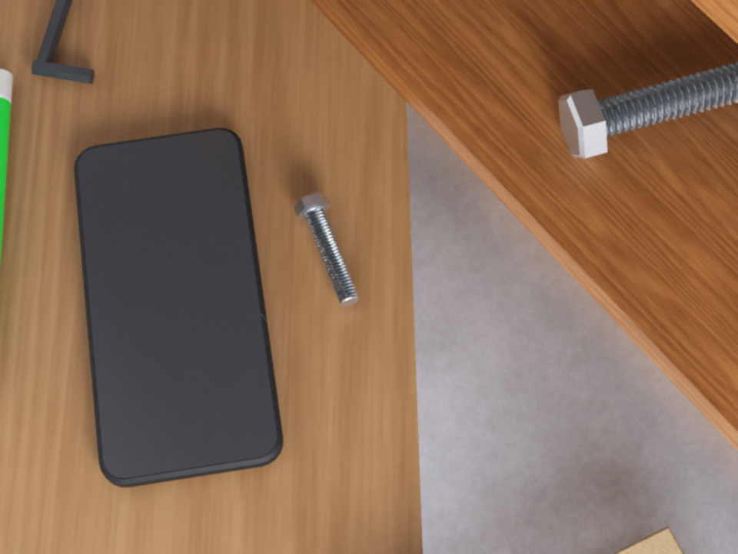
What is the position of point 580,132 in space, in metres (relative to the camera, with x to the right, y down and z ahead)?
(0.081, -0.055, 0.533)

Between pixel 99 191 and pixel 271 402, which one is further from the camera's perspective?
pixel 99 191

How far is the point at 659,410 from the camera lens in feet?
1.73

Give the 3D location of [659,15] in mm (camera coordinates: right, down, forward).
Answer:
(121, -108, 579)

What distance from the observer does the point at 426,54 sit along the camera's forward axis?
57.3 cm

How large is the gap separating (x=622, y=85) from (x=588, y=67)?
1.6cm

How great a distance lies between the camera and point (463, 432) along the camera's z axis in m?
0.53

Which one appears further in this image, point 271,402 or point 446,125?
point 446,125

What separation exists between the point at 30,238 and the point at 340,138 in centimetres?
13.2

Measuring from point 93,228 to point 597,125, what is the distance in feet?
0.66

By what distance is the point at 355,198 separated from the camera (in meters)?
0.56

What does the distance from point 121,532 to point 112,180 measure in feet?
0.46

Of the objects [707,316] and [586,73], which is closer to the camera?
[707,316]

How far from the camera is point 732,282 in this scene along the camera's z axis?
53.3cm

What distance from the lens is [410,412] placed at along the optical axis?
1.738 feet

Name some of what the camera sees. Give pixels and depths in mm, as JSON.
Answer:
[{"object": "phone", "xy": [175, 309], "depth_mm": 538}]

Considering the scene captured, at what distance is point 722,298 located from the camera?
1.740ft

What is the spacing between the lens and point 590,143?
536mm
